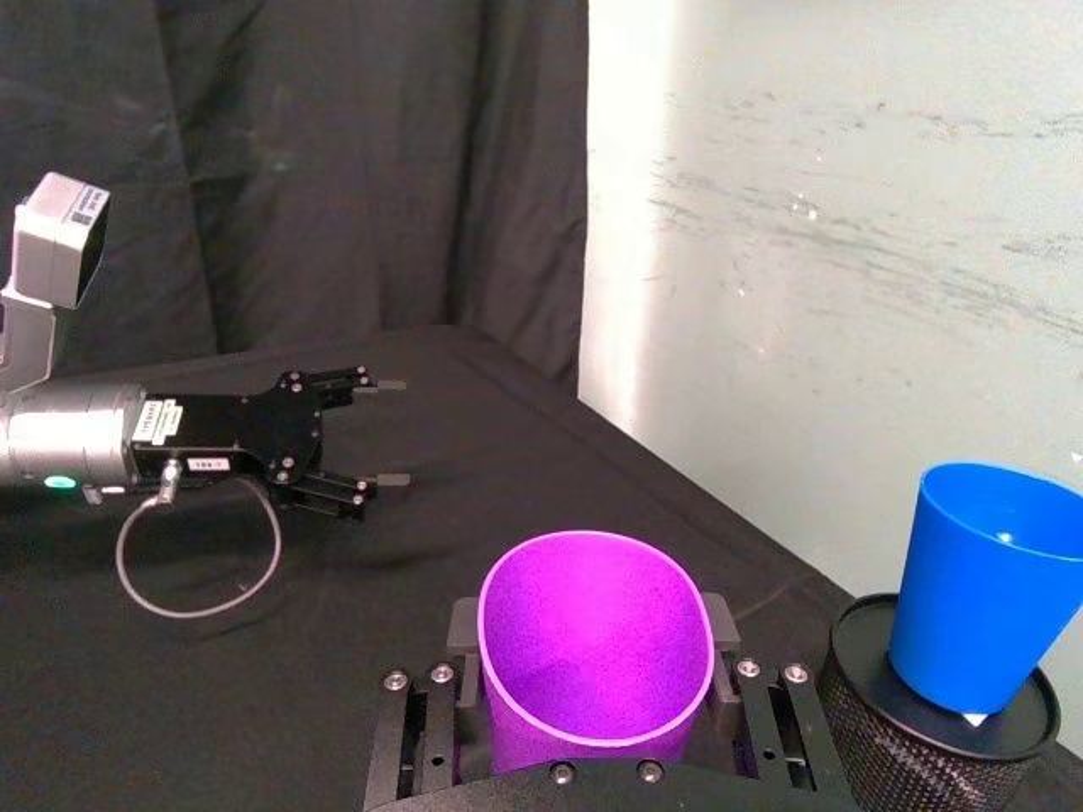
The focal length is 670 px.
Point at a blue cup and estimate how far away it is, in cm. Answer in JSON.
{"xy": [990, 591], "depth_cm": 22.4}
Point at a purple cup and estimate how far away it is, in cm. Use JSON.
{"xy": [596, 641], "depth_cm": 17.1}
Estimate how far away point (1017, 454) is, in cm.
59.6
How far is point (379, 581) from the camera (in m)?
0.445
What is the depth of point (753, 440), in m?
0.892
